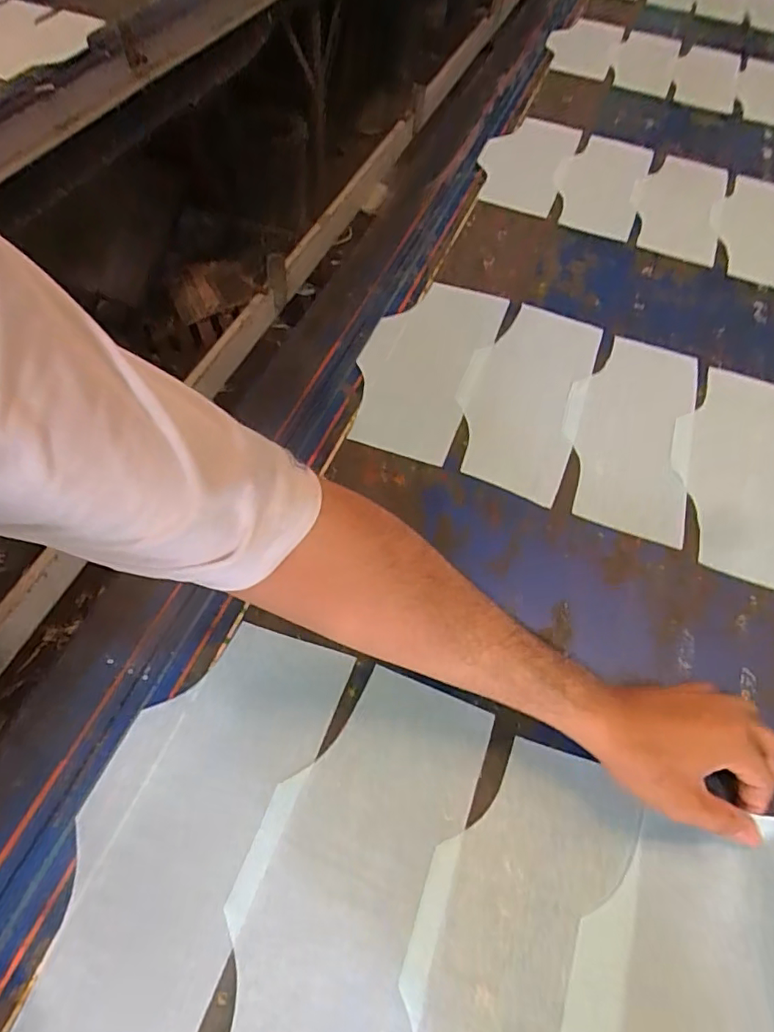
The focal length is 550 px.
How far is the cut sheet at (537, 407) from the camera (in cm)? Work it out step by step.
Edge pixels: (553, 313), (500, 488)
Actual size: about 20.8 cm
Size in the image = sqrt((553 - 500)^2 + (488 - 313)^2) = 183 px
Distance from the camera = focal length * actual size / size in the image = 550 * 20.8 / 183 = 62.5 cm
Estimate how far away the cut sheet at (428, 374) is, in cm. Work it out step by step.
Edge pixels: (453, 287), (385, 451)
Actual size: about 20.9 cm
Size in the image = sqrt((453 - 385)^2 + (451 - 287)^2) = 178 px
Distance from the camera = focal length * actual size / size in the image = 550 * 20.9 / 178 = 64.6 cm
